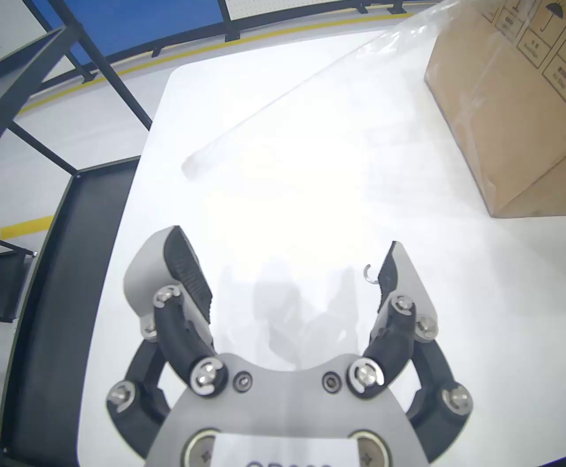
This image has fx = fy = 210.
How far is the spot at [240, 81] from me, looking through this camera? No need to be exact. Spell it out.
Fourteen inches
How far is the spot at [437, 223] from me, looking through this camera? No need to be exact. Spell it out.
Eight inches
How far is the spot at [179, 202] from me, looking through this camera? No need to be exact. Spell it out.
Ten inches
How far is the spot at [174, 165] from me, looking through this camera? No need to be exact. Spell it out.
Eleven inches
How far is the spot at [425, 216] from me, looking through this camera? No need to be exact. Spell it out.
Eight inches
